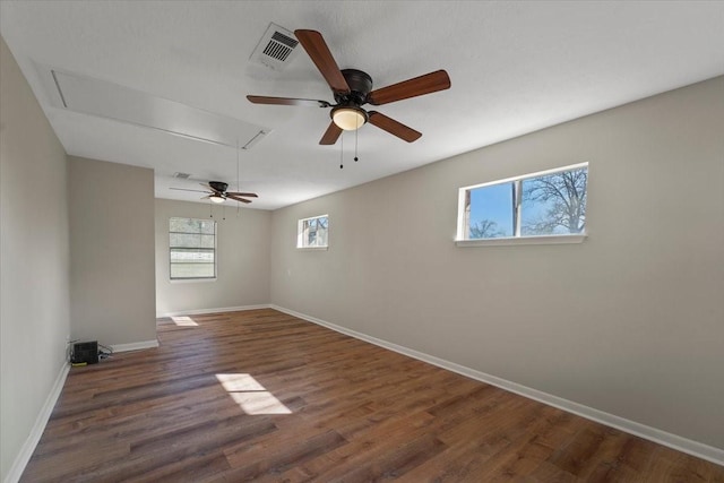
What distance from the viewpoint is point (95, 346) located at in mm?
3658

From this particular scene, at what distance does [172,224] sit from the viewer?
6629 mm

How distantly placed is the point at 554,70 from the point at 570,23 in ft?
1.42

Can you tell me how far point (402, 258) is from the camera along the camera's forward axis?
4277 mm

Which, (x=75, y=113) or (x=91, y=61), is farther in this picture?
(x=75, y=113)

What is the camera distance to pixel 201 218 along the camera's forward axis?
693 centimetres

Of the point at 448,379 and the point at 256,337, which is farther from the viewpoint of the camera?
the point at 256,337

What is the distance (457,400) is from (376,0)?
10.2 ft

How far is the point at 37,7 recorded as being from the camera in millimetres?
1485

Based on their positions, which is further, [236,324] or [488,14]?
[236,324]

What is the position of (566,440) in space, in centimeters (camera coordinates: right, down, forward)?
(151, 147, 222)

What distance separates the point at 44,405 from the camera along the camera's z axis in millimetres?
2412

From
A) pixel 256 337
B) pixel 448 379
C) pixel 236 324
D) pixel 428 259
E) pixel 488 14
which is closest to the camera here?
pixel 488 14

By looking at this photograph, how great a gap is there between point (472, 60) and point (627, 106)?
1.53 meters

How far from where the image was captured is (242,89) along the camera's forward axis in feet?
7.27

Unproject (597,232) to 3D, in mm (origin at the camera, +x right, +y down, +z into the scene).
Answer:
(1987, -76, 2535)

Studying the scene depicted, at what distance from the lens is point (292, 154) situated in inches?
143

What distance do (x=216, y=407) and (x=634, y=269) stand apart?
3.62 metres

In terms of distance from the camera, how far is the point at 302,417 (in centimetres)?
248

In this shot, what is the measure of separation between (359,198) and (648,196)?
363cm

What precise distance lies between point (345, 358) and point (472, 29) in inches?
144

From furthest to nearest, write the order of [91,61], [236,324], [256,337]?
[236,324] > [256,337] > [91,61]

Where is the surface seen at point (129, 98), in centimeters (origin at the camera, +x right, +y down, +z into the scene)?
(-181, -111, 235)
